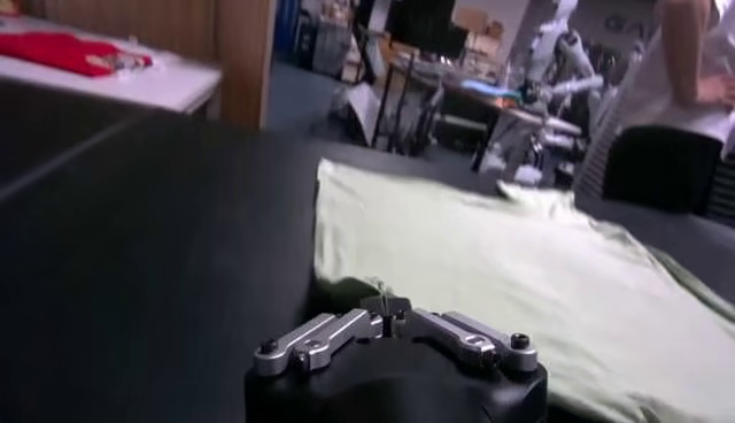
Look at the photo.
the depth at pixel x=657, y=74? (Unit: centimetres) Roughly 104.7 cm
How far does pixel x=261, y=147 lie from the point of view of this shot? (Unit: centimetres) Roughly 62.2 cm
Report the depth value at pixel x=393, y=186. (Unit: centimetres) Roughly 60.7 cm
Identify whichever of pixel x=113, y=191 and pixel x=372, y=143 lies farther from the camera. Pixel x=372, y=143
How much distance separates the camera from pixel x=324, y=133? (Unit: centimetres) Roughly 347.3 cm
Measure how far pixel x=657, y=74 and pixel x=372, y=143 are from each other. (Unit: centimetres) Roughly 250.3 cm
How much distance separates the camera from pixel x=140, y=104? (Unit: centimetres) Roughly 66.8 cm
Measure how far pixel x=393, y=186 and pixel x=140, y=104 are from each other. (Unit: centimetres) Roughly 47.6 cm
